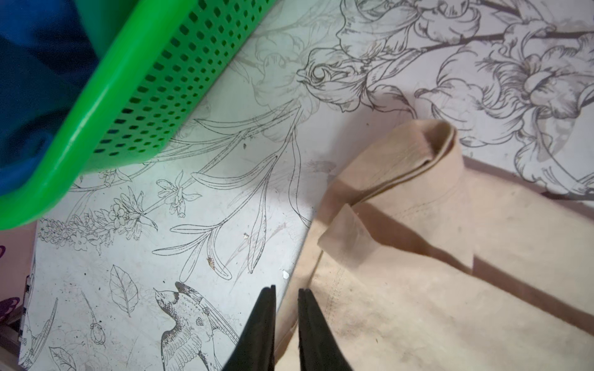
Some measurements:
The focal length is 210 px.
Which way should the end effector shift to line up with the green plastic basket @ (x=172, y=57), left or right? The side of the gripper that the green plastic basket @ (x=172, y=57) is on is the left.
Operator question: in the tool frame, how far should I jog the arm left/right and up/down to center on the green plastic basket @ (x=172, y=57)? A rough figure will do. To center the green plastic basket @ (x=172, y=57) on the tool axis, the gripper moves 6 cm left and 9 cm up.
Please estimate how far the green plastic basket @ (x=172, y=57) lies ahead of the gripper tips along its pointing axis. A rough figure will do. Projected onto the approach axis, the distance from the fingertips to the green plastic basket @ (x=172, y=57) comes to 7 cm.
